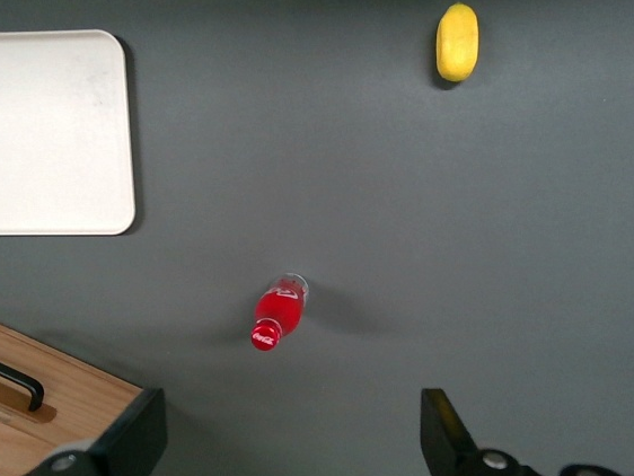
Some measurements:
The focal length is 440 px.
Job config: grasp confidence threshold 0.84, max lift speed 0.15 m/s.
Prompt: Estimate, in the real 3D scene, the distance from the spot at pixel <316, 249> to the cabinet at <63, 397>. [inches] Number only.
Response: 15.3

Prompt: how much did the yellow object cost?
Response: Can't tell its price from a photo.

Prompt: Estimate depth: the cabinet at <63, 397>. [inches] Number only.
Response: 22.3

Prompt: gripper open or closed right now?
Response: Open

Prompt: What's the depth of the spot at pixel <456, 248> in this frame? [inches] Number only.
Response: 23.3

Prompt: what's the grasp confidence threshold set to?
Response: 0.84

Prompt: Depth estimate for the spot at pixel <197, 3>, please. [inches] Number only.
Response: 22.5

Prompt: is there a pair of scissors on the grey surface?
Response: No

